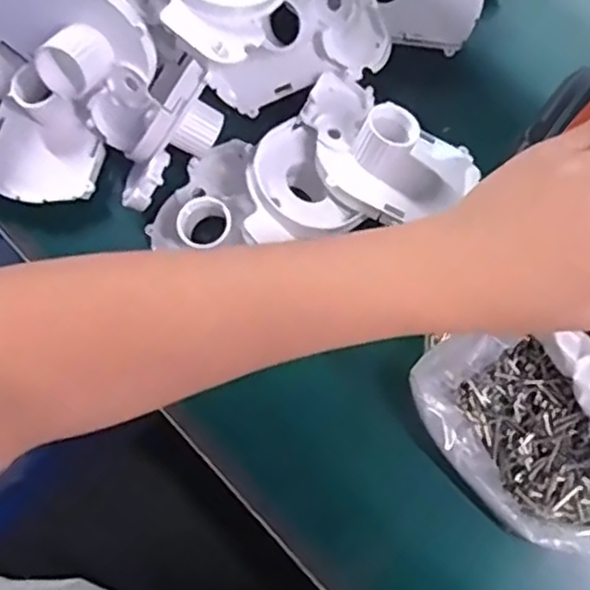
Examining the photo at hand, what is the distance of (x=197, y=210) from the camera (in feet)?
1.17

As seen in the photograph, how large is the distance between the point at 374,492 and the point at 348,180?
6.28 inches

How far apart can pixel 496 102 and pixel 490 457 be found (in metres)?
0.20

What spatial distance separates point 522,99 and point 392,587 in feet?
0.91

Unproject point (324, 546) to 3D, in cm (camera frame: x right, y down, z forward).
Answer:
(1.6, 12.7, 35.7)

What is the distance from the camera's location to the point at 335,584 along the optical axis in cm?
35.4

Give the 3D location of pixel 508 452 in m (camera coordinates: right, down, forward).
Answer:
(0.106, 0.078, 0.339)

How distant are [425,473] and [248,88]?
22.6cm

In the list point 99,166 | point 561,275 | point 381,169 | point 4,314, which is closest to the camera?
point 561,275

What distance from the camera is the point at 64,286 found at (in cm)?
28.7

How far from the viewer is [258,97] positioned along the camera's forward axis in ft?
1.25

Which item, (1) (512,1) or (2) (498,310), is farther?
(1) (512,1)

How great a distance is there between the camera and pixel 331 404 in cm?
36.2

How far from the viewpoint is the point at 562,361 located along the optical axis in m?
0.32

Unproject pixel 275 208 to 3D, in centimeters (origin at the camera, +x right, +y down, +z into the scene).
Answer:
(-0.9, -4.3, 34.2)

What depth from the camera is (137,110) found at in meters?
0.36

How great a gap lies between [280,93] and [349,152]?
58mm

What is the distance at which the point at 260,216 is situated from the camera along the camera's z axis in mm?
337

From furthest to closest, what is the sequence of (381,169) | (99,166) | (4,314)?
1. (99,166)
2. (381,169)
3. (4,314)

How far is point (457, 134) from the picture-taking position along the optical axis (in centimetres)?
38.4

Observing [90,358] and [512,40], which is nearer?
[90,358]

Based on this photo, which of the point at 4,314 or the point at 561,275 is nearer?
the point at 561,275
